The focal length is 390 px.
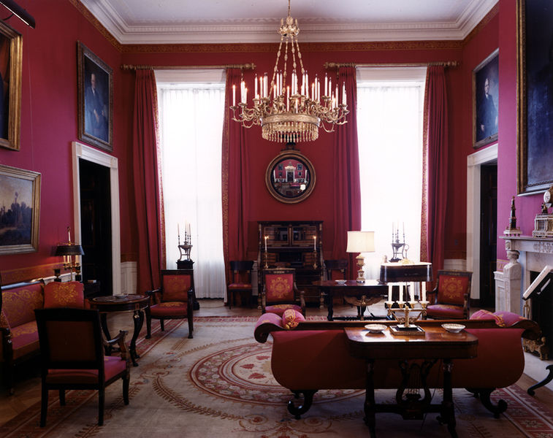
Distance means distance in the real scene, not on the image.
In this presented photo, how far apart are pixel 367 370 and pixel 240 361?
2.15 m

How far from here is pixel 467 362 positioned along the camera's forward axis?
3.17m

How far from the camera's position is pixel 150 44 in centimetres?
816

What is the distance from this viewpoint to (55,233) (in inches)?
224

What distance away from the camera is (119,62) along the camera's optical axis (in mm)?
8117

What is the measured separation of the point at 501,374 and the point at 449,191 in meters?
5.54

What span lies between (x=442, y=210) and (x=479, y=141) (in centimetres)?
146

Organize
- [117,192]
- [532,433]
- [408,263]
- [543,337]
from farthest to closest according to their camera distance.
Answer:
[117,192], [408,263], [543,337], [532,433]

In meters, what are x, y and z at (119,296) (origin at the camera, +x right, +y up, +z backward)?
(-2.03, -1.00, -5.09)

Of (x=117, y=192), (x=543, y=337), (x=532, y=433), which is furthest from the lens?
(x=117, y=192)

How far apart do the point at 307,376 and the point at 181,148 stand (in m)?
6.48

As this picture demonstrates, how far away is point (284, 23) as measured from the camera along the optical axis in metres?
7.83

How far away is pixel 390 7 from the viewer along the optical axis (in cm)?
727

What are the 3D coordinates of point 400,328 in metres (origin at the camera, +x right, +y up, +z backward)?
(0.97, -0.86, -3.08)

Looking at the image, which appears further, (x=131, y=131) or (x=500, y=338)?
(x=131, y=131)

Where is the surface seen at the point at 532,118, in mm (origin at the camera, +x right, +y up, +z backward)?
(3209, 1257, -4922)

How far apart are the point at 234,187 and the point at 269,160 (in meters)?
0.94

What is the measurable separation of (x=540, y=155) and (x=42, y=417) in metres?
5.84

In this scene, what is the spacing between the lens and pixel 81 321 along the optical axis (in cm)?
312

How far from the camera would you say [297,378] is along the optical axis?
321 centimetres

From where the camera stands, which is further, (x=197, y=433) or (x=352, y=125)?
(x=352, y=125)

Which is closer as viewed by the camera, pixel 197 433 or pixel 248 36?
pixel 197 433

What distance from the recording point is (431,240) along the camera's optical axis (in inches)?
311
